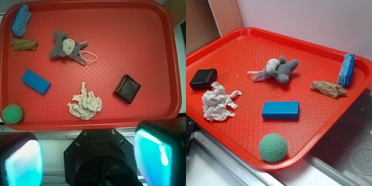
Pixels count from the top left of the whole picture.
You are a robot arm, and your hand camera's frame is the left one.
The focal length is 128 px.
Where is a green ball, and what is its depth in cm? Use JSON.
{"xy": [12, 114], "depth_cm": 25.3}
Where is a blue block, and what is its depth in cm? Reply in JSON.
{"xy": [36, 81], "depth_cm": 27.9}
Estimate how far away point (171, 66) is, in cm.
28.6
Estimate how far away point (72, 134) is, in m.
0.279
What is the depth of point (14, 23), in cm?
28.1
